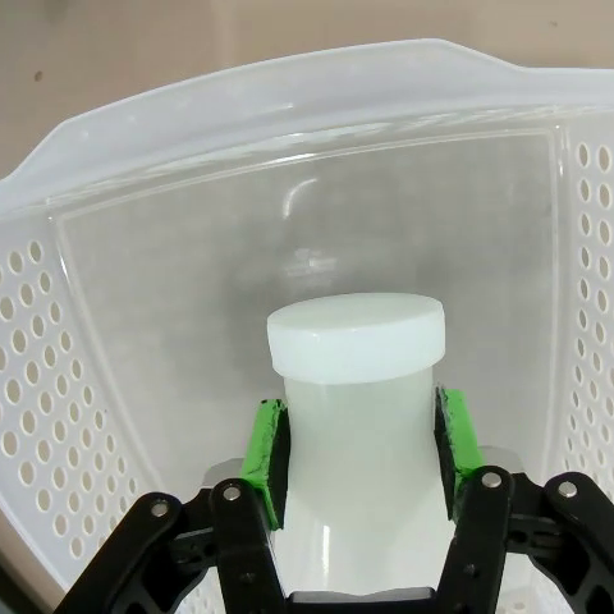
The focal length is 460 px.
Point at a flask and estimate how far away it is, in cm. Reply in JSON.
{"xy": [354, 335], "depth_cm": 11.9}
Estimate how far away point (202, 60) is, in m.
0.129
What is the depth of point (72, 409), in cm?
14.8
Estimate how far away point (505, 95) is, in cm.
7.5
